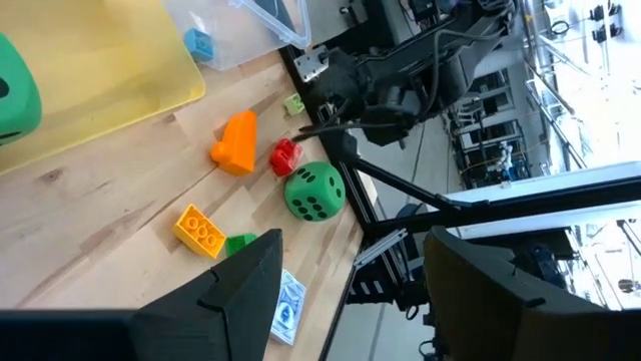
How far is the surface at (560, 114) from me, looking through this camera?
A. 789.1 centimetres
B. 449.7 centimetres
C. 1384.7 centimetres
B
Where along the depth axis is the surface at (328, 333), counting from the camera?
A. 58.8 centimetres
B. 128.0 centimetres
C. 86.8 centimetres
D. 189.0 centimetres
A
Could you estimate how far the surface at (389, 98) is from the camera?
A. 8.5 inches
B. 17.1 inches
B
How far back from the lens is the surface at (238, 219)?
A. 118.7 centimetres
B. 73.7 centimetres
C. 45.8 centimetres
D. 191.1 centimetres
C
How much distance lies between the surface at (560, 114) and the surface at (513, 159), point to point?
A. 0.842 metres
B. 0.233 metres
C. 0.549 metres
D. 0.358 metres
A
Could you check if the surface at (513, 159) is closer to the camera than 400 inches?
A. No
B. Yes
B
